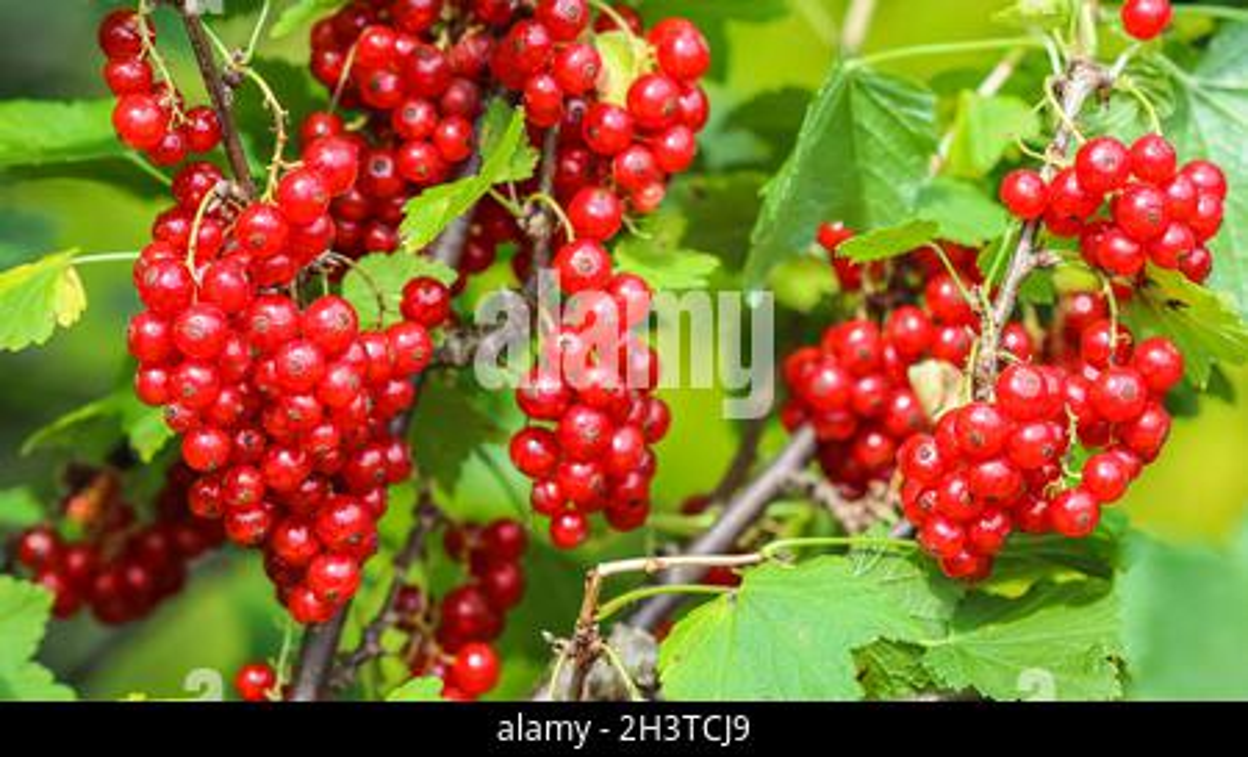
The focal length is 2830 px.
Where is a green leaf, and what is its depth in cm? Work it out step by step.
Location: (800, 628)
Edge pixels: (661, 672), (949, 583)
Size in the image = √((949 − 661)² + (672 − 583)²) = 301 px
Physical size ≈ 5.6 cm
Distance = focal length × physical size / size in the image = 2830 × 5.6 / 301 = 52.7 cm
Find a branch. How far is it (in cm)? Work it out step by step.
Location: (1027, 239)
Edge pixels: (977, 395), (1088, 62)
Size in the image = √((1088 − 977)² + (395 − 62)²) = 351 px
Physical size ≈ 6.8 cm
Distance = focal length × physical size / size in the image = 2830 × 6.8 / 351 = 54.8 cm
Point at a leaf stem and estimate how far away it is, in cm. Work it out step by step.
Location: (949, 48)
Edge pixels: (850, 62), (1038, 40)
Size in the image = √((1038 − 850)² + (62 − 40)²) = 189 px
Physical size ≈ 4.0 cm
Distance = focal length × physical size / size in the image = 2830 × 4.0 / 189 = 59.9 cm
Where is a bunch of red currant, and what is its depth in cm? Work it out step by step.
Location: (1035, 450)
Edge pixels: (919, 531), (1180, 353)
Size in the image = √((1180 − 919)² + (531 − 353)²) = 316 px
Physical size ≈ 5.9 cm
Distance = focal length × physical size / size in the image = 2830 × 5.9 / 316 = 52.8 cm
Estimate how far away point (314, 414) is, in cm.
51.5
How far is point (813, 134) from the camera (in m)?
0.587
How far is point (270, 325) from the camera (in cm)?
51.3
